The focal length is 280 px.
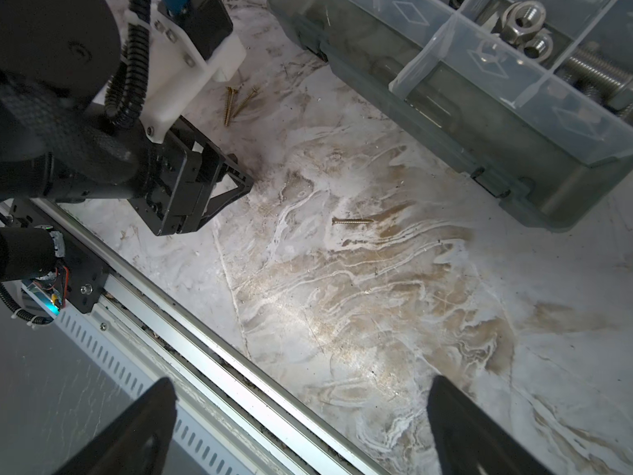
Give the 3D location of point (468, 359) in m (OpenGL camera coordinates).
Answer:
(0.133, -0.100, -0.250)

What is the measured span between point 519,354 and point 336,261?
6.69 inches

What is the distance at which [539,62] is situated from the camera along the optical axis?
0.743ft

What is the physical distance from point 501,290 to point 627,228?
3.82 inches

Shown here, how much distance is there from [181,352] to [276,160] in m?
0.239

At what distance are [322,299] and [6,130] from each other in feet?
0.789

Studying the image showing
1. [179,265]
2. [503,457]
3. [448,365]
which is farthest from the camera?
[179,265]

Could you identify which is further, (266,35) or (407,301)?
(266,35)

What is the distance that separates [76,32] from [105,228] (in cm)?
33.4

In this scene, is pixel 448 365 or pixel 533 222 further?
pixel 448 365

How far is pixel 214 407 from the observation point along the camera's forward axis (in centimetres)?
31.1

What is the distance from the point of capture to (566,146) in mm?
226

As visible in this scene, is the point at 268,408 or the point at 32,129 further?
the point at 268,408

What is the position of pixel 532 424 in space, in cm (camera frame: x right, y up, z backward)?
(17.8, -14.5, -23.9)

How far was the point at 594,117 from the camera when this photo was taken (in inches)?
7.35

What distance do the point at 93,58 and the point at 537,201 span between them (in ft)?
0.983

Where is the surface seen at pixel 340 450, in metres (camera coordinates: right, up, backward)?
(0.024, -0.197, -0.277)

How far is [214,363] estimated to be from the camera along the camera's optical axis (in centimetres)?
31.2

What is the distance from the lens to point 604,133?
0.191 meters

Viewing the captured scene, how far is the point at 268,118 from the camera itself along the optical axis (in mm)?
296

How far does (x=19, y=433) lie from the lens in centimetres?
39.1

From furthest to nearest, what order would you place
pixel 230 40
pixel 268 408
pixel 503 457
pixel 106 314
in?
pixel 106 314 > pixel 268 408 > pixel 230 40 > pixel 503 457

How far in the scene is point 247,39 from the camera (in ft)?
0.992
